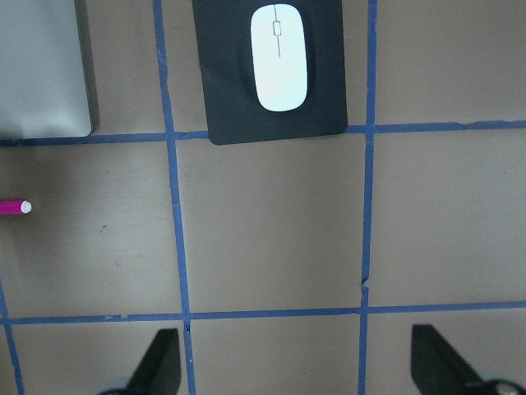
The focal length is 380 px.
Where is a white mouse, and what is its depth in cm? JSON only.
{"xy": [276, 25], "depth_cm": 41.2}
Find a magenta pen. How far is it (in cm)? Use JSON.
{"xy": [10, 207], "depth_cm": 46.3}
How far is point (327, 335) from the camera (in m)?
0.525
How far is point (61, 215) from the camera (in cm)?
48.2
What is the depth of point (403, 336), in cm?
52.6
